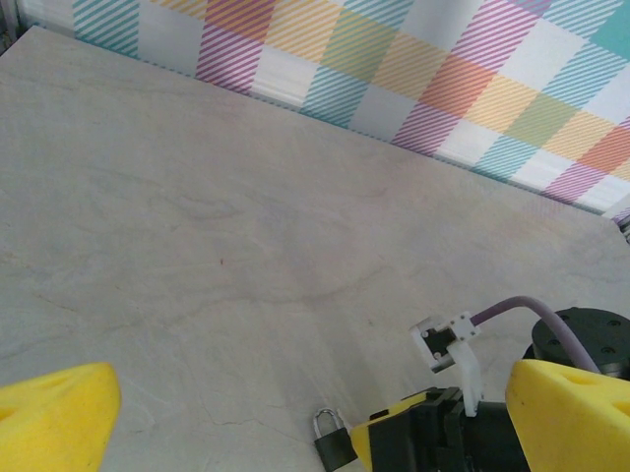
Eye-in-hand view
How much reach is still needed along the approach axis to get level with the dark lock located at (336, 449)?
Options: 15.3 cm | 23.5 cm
15.3 cm
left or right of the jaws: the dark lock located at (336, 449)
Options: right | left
right
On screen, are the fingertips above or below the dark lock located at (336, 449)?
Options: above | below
above
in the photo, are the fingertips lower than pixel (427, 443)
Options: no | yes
no
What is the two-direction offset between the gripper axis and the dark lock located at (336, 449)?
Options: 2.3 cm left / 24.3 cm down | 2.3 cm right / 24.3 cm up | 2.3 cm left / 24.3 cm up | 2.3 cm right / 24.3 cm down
2.3 cm right / 24.3 cm down
